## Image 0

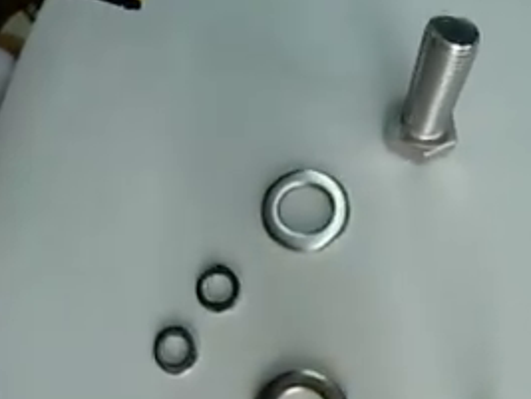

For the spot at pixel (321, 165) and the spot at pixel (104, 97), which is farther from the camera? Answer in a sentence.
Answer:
The spot at pixel (104, 97) is deeper.
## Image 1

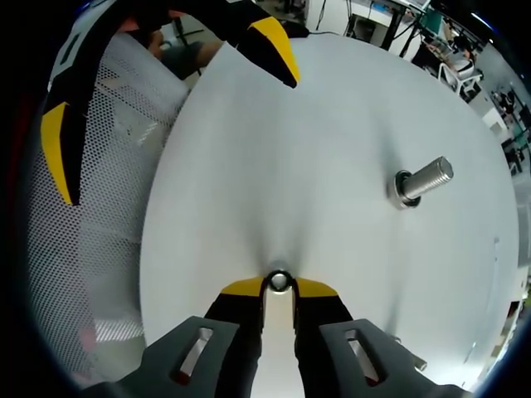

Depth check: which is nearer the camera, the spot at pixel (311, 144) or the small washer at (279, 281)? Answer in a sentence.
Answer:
The closer one is the small washer at (279, 281).
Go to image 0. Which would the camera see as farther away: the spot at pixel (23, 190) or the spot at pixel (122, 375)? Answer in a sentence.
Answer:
The spot at pixel (23, 190) is farther.
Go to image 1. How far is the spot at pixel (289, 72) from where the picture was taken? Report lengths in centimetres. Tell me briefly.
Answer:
Depth: 8.2cm.
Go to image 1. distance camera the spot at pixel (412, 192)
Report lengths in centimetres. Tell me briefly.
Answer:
Maybe 11.1cm.
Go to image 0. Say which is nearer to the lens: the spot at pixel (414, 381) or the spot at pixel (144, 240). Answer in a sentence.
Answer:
That would be the spot at pixel (414, 381).
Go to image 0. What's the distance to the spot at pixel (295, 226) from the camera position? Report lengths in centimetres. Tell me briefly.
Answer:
Estimated at 16.7cm.
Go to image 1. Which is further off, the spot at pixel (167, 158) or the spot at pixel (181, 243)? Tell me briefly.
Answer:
The spot at pixel (167, 158), I'd say.
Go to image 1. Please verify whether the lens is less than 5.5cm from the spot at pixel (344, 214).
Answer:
no
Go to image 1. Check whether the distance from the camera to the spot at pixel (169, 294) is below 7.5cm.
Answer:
no
